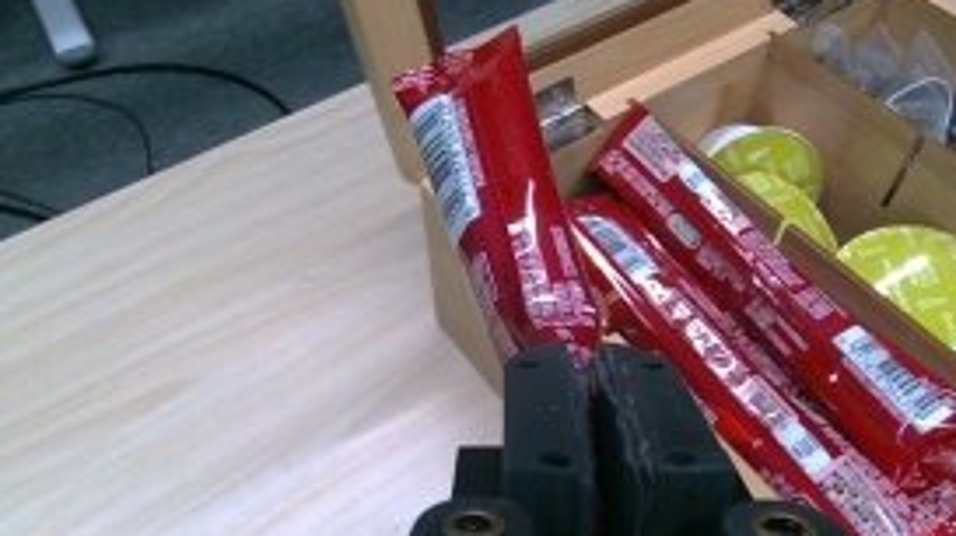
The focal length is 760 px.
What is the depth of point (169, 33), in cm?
143.8
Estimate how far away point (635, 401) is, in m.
0.093
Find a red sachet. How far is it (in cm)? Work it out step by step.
Location: (463, 96)
Edges: (449, 224), (557, 194)
Size in pixels = √((557 - 449)² + (224 - 194)²) = 112 px
True size ≈ 2.0 cm
Depth = focal length · true size / size in pixels = 760 · 2.0 / 112 = 13.6 cm
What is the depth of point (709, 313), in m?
0.225
